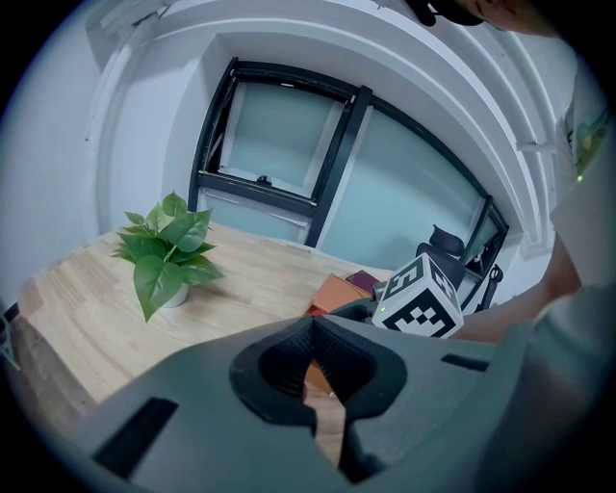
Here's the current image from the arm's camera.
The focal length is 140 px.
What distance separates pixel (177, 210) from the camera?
about 0.229m
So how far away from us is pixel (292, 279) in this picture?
about 0.447m
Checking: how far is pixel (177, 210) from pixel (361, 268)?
about 0.729m
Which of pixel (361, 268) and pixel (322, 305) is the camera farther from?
pixel (361, 268)
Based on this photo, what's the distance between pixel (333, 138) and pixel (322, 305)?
about 1.008m
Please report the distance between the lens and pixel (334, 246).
about 1.118m
